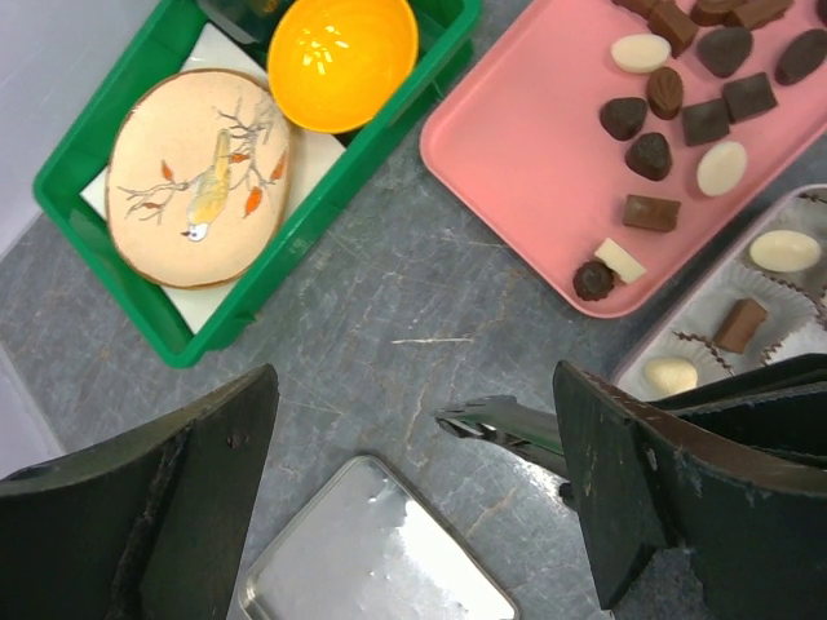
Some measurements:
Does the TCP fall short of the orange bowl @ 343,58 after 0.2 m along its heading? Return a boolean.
true
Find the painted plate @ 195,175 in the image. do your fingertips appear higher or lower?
The fingertips are lower in the image.
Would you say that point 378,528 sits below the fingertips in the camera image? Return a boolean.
True.
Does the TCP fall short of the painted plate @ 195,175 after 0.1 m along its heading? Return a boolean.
true
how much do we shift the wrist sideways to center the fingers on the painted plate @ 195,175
I'd say 20.3 cm to the left.
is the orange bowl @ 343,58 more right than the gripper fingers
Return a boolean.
false
